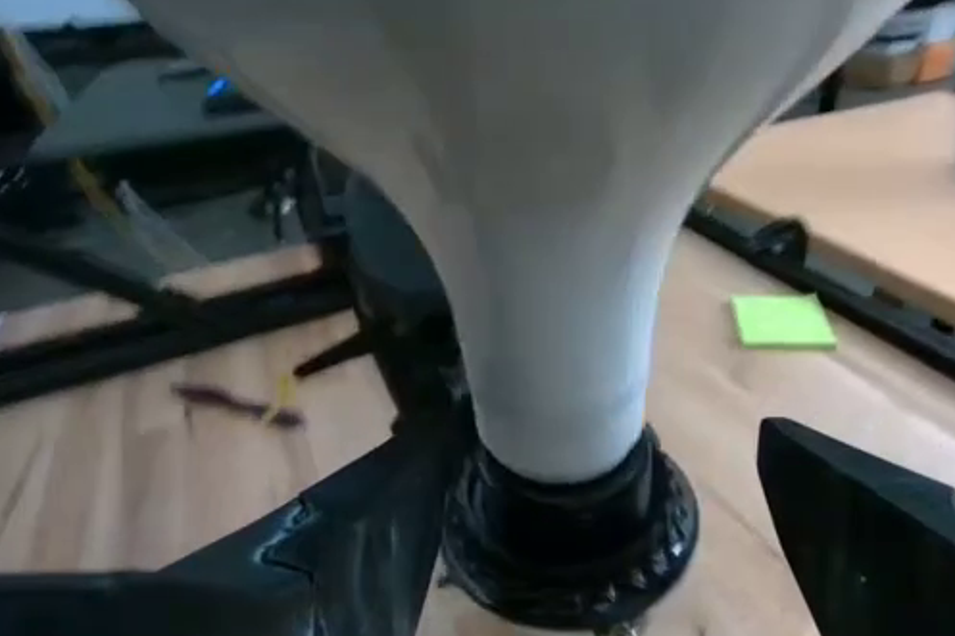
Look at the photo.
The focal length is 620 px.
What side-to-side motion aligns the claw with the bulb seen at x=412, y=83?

Probably 1.1 inches left.

